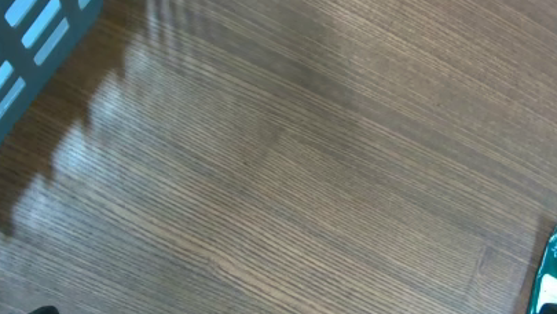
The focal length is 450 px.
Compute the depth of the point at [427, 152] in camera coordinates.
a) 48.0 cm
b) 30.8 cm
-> b
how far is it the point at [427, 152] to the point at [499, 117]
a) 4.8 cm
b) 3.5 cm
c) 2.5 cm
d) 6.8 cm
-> d
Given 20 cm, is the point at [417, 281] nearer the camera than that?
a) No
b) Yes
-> a
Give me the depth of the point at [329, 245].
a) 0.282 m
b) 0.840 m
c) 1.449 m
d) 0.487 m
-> a
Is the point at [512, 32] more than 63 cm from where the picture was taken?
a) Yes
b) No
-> b
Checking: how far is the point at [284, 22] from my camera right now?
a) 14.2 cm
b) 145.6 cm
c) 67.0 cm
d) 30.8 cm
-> d
